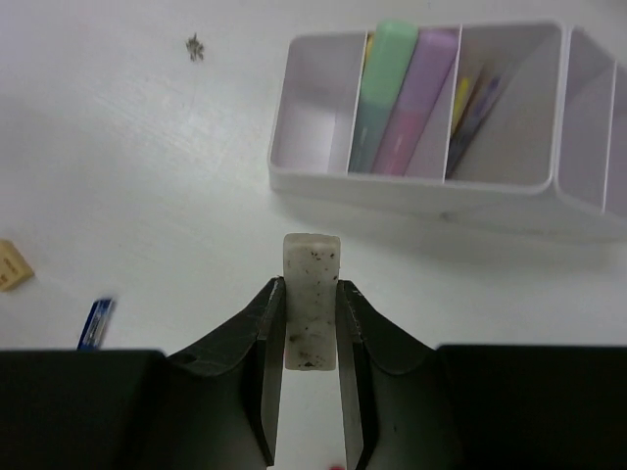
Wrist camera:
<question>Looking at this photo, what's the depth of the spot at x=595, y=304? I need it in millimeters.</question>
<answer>334 millimeters from the camera.</answer>
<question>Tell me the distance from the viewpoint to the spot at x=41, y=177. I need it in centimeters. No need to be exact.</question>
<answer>Maybe 29 centimeters.</answer>
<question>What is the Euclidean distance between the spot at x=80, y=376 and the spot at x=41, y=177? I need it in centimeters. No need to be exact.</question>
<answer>That's roughly 33 centimeters.</answer>
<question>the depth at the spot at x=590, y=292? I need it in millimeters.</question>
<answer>334 millimeters.</answer>
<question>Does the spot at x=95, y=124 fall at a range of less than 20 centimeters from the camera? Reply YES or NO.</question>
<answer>NO.</answer>
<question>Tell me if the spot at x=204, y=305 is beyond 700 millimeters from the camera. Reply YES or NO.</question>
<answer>NO.</answer>
